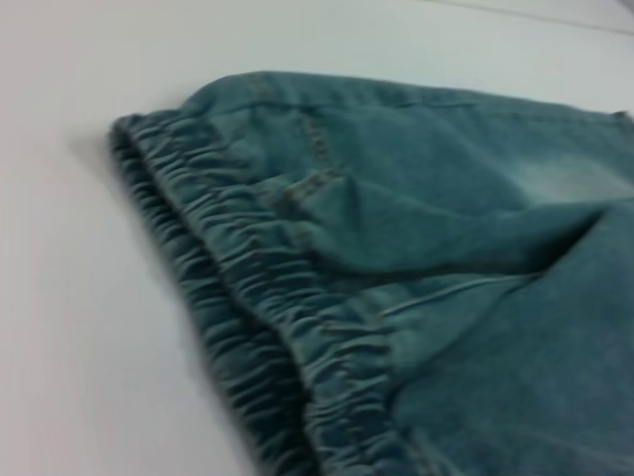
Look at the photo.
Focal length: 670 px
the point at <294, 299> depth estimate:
10.0 inches
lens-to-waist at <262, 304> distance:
9.8 inches
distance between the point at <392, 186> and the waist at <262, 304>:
4.5 inches
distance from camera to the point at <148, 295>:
10.0 inches
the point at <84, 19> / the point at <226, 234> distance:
6.7 inches
